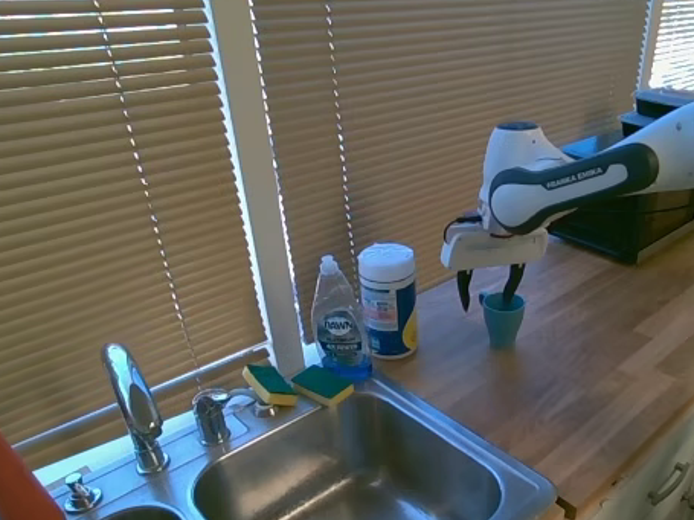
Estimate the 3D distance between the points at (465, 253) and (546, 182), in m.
0.25
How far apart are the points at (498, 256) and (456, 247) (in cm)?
8.8
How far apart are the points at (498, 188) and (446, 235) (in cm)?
17.6
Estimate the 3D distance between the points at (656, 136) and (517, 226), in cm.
22.3
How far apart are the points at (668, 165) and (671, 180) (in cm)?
2.2
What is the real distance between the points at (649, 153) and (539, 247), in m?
0.36
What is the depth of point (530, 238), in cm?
110.8
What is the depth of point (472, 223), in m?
1.06
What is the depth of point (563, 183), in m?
0.84
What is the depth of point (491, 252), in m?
1.09
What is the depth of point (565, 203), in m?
0.85
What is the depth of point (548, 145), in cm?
96.4
